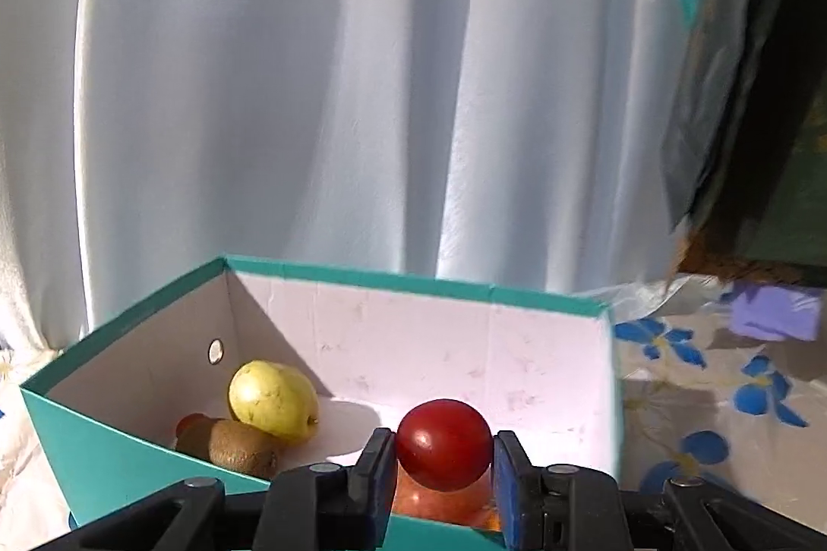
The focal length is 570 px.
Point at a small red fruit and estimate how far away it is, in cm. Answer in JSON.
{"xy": [443, 439], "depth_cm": 13.4}
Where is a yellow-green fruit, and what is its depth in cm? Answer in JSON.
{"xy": [271, 398], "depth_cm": 34.3}
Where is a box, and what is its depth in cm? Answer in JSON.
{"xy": [380, 343], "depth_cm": 40.4}
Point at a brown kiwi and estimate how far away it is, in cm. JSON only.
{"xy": [225, 442], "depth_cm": 31.8}
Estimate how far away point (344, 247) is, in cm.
53.1
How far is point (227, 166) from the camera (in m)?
0.46
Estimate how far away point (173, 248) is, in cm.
47.3
